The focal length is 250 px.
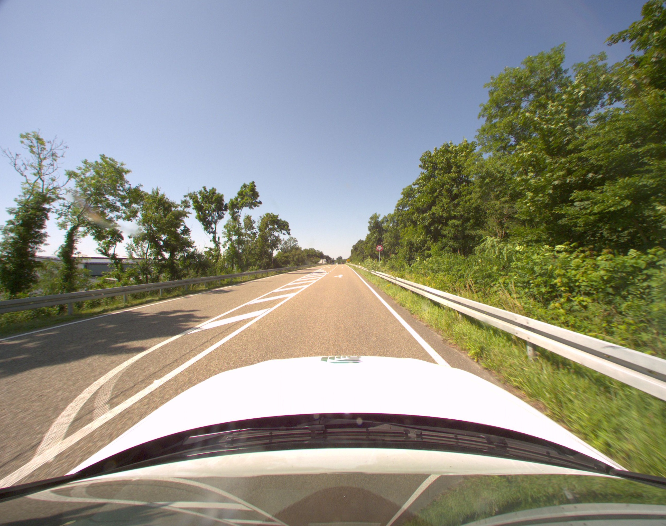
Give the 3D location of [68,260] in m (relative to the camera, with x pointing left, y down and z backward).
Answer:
(13.04, -0.04, -12.08)

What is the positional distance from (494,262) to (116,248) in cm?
2141

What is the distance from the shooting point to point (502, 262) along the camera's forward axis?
345 inches

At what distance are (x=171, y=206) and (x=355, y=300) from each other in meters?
15.9

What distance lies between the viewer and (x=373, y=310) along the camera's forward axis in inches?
305

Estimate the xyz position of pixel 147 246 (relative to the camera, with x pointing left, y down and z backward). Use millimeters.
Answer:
(13290, -1059, -17387)

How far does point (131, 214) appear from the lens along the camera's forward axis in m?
15.5

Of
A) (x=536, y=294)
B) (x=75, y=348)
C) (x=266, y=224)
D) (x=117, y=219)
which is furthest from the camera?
(x=266, y=224)

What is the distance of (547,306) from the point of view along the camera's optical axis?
231 inches

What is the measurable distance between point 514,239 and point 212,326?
10686 mm

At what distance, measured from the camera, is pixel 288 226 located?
179 ft

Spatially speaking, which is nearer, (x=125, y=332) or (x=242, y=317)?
(x=125, y=332)

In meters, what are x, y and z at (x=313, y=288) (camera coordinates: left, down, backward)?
(1.40, 1.56, -14.48)

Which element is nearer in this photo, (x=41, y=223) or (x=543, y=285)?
(x=543, y=285)

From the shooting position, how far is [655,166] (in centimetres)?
517

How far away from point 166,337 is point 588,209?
10389 mm

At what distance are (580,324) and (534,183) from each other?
4.78 meters

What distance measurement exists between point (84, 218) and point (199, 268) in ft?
38.8

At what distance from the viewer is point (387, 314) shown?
23.2 ft

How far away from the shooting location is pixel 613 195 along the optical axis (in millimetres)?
5917

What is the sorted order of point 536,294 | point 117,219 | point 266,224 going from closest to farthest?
point 536,294
point 117,219
point 266,224

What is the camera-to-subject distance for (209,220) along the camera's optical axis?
35.2 m

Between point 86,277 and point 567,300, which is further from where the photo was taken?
point 86,277
